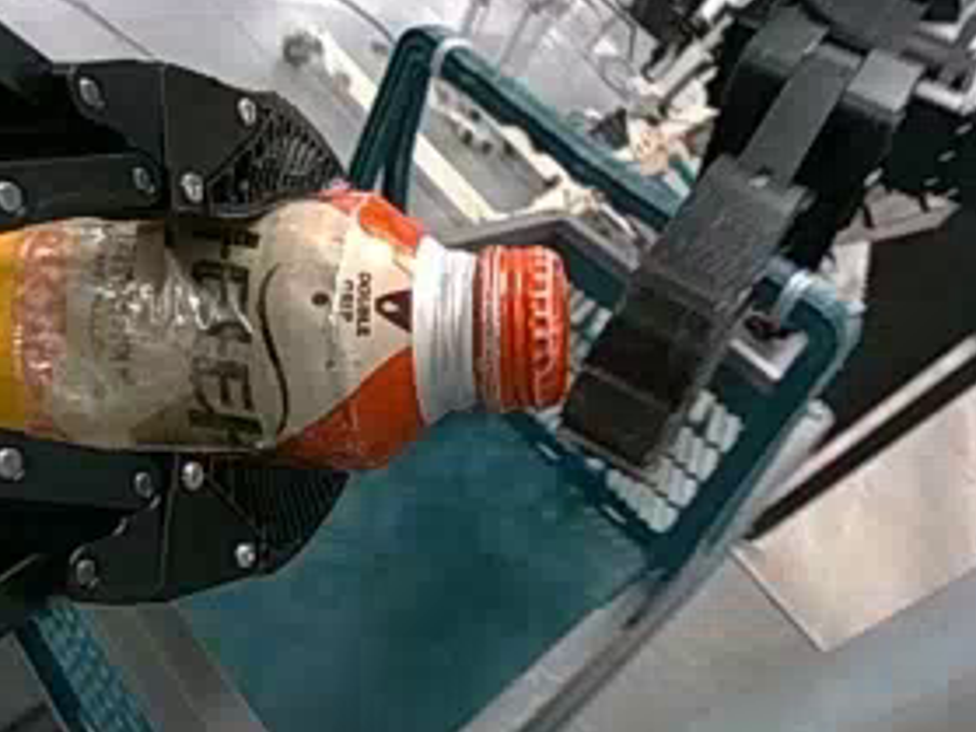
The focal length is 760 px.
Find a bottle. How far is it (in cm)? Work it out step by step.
Location: (295, 334)
Edge pixels: (257, 222), (257, 450)
Size in pixels = 450 - 222 = 228 px
Physical size ~ 4.2 cm
Distance from the camera = focal length * physical size / size in pixels = 760 * 4.2 / 228 = 14.0 cm
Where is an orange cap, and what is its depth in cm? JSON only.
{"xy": [522, 334], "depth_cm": 14.7}
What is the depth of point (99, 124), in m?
0.120
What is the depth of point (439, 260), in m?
0.145
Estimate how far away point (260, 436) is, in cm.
13.9
